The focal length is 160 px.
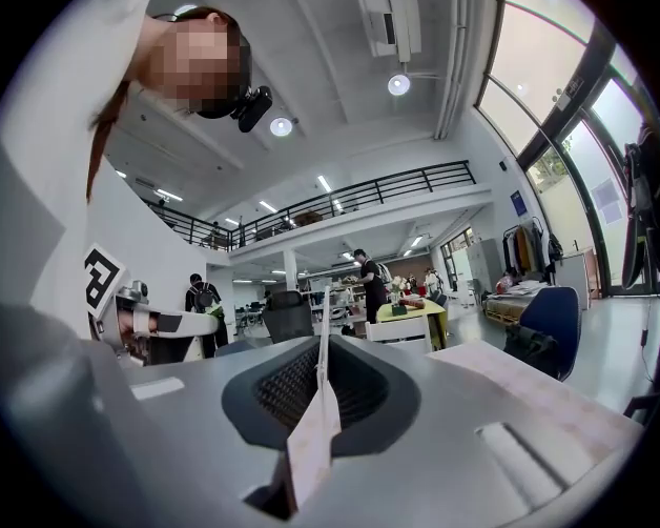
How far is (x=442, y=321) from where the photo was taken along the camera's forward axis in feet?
4.100

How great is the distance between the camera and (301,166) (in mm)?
4517

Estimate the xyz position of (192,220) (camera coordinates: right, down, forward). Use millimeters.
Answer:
(-4087, -1270, 3729)

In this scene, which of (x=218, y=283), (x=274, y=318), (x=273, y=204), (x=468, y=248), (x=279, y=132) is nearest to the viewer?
(x=274, y=318)

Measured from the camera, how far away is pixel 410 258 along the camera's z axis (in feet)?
21.068

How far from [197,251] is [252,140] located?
393.7cm

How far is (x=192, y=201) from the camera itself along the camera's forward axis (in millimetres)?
5321

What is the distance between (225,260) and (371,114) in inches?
253.87

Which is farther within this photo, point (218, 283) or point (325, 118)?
point (218, 283)

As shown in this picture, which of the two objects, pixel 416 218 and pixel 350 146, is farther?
pixel 350 146

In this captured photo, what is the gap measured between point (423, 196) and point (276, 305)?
3621mm

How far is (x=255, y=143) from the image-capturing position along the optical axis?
4045 mm

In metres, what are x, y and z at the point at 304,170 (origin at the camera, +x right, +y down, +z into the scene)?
(-0.817, -2.947, 4.521)

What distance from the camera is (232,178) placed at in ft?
16.499

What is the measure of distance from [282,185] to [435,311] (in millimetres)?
6152

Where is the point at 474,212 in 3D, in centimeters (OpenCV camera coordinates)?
(406.8, -140.1, 340.0)

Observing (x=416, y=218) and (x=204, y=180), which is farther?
(x=204, y=180)

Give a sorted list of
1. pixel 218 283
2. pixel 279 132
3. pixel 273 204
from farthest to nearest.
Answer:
pixel 273 204, pixel 218 283, pixel 279 132

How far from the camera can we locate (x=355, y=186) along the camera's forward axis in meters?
3.840

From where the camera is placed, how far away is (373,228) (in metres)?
3.588

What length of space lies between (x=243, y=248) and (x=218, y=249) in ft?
4.167

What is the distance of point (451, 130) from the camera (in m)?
2.980

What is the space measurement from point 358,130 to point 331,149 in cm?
103.6
